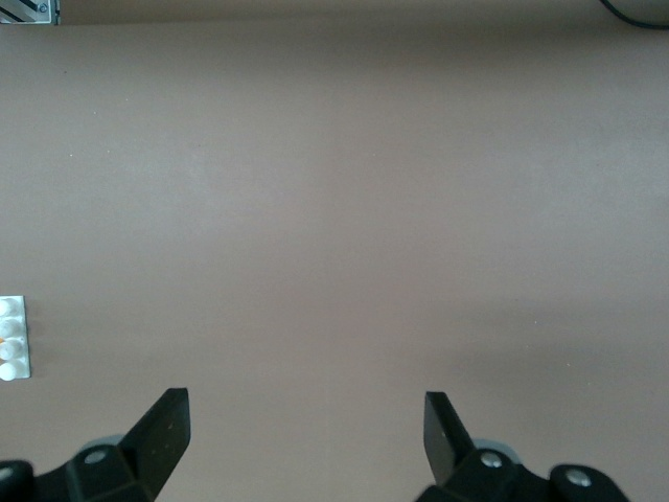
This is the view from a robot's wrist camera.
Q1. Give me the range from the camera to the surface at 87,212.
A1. 0.602 meters

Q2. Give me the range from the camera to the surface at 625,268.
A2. 0.573 meters

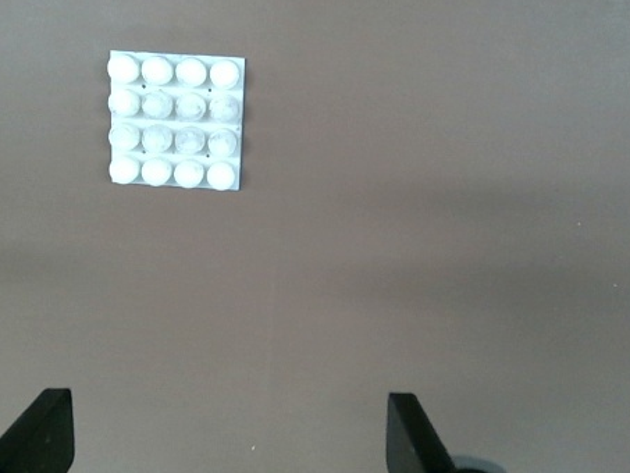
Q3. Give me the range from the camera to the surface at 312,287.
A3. 0.567 meters

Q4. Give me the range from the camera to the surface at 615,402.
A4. 0.620 meters

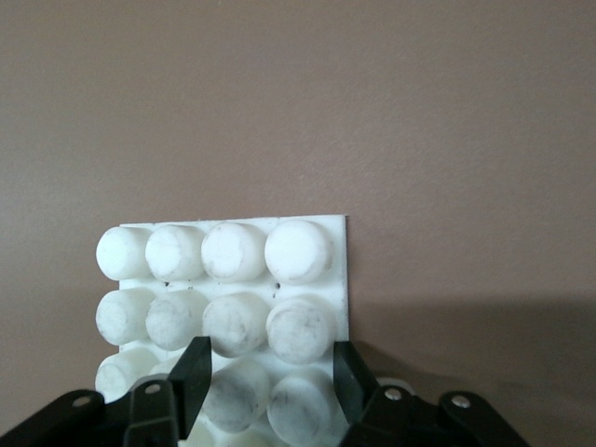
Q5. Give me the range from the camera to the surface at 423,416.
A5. 0.104 meters

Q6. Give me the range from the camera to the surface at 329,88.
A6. 0.168 meters

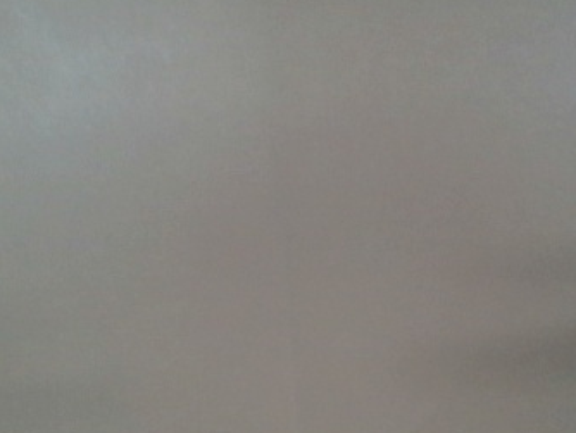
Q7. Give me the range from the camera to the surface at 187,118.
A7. 0.570 meters

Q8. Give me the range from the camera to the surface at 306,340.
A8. 0.586 meters

